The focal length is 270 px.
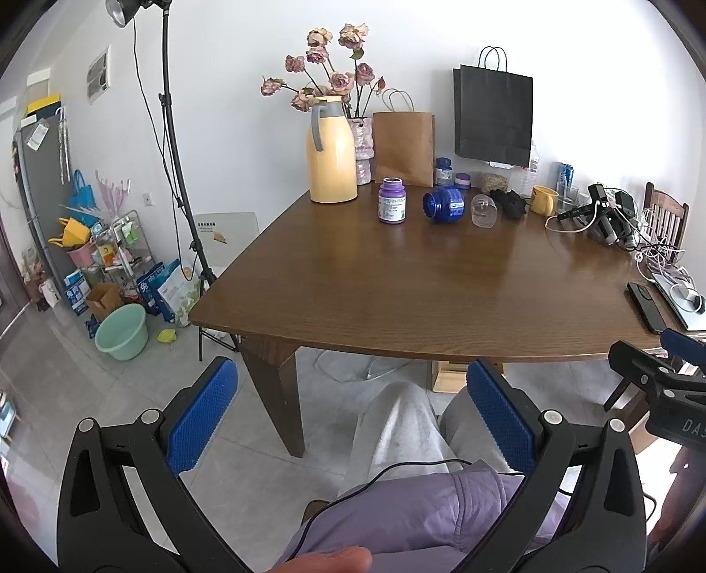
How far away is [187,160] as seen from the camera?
1058 mm

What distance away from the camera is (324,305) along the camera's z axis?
38.8 centimetres

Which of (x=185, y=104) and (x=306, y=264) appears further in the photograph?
(x=185, y=104)

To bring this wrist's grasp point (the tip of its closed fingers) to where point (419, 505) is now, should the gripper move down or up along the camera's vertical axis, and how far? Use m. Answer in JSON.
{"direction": "down", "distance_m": 0.196}

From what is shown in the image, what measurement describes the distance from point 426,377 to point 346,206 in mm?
769

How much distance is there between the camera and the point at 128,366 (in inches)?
42.48

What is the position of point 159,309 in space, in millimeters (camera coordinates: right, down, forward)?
(-1224, 172, 1415)

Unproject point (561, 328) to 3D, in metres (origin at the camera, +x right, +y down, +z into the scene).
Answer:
(0.312, 0.069, 0.312)

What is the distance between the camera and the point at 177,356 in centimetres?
116.6

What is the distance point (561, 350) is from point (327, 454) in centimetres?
82.8

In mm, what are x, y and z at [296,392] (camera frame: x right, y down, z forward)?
(-131, 264, 602)

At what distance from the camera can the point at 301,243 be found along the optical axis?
0.548 m

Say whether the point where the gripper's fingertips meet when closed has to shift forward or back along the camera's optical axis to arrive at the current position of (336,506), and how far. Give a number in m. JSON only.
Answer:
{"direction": "forward", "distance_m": 0.117}

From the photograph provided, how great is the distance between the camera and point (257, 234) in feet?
3.980

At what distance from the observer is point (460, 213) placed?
57.1 cm

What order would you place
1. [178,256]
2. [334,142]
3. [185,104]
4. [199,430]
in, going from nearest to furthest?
[199,430] → [334,142] → [185,104] → [178,256]

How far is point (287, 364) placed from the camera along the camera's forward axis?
0.517 metres

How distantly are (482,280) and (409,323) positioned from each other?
0.553 ft

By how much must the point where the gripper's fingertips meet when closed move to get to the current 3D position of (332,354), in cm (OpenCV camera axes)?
(-8.5, 28.8, 106.3)

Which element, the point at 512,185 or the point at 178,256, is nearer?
the point at 512,185

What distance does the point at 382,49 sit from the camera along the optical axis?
673 millimetres

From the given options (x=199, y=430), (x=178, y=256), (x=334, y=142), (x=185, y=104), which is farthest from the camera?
(x=178, y=256)

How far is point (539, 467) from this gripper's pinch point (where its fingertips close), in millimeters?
100

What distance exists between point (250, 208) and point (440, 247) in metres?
0.933

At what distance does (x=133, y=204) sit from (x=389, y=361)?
176.9 centimetres

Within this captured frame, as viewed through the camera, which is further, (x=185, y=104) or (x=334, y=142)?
(x=185, y=104)

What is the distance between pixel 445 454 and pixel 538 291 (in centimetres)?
31.2
